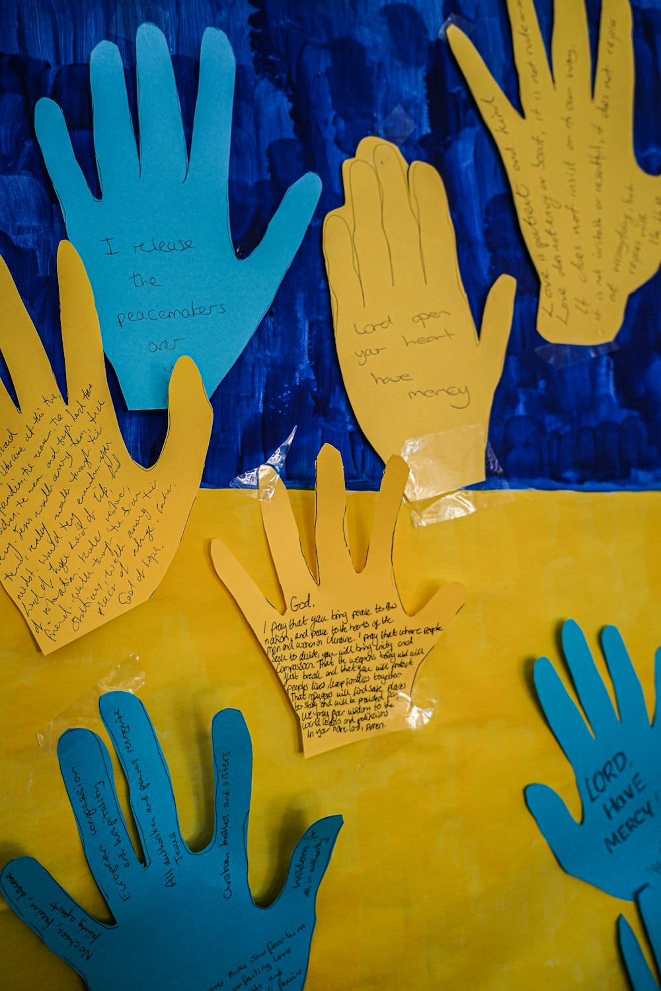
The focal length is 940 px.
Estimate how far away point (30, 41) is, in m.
0.471
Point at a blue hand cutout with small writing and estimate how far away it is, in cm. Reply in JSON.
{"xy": [168, 220], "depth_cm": 48.0}
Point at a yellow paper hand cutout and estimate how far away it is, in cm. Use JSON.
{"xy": [412, 322], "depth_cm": 50.7}
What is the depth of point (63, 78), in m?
0.472
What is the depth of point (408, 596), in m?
0.505
